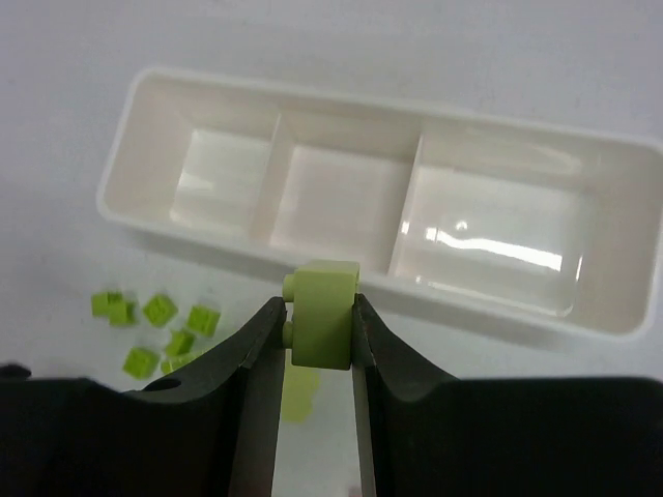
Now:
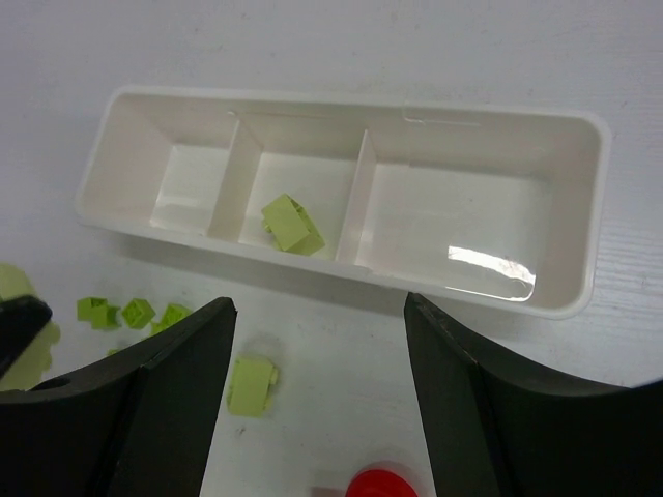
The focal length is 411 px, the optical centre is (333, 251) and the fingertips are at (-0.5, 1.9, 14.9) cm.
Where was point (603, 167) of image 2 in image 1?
out of view
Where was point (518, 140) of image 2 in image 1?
[580, 158]
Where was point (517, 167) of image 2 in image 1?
[568, 181]
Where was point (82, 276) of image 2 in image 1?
[93, 268]
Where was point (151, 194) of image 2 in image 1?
[172, 182]
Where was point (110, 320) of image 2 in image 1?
[128, 316]
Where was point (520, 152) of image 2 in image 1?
[577, 169]
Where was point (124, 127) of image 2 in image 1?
[149, 111]
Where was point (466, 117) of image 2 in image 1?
[533, 134]
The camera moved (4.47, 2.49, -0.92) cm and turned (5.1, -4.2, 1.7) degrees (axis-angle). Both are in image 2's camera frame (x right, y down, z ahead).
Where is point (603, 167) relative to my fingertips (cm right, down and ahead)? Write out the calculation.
Match in image 1: out of view, so can't triangulate
Depth ≈ 17.8 cm
Right of the camera ≈ 11.9 cm
Down from the camera ≈ -3.7 cm
Offset = (right, down, depth) - fingertips = (11.9, -3.7, 17.8) - (-0.5, 1.9, 14.9) = (12.4, -5.6, 2.9) cm
Is that point where the fingertips would close? no
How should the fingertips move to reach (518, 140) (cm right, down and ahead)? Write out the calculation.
Match in image 1: (580, 158)
Lens distortion: small
Corrected for the turn = (580, 158) rotated by (-5.1, 4.2, -1.7) degrees = (616, 184)
Shift in x = 616 - 518 = 98 px
Pixels from centre = 616 - 333 = 283 px
Depth = (focal length × move right - pixels from centre × move ahead) / shift = (411 × 4.47 - 283 × (-0.92)) / 98 = (1837.17 - (-260.36)) / 98 = 2097.53 / 98 = 21.4 cm
Right of the camera = (x - centre x) × depth / focal length = (518 - 333) × 21.4 / 411 = 9.6 cm
Down from the camera = (y - centre y) × depth / focal length = (140 - 251) × 21.4 / 411 = -5.8 cm
Offset = (right, down, depth) - fingertips = (9.6, -5.8, 21.4) - (-0.5, 1.9, 14.9) = (10.1, -7.7, 6.5) cm
Is that point where the fingertips would close? no
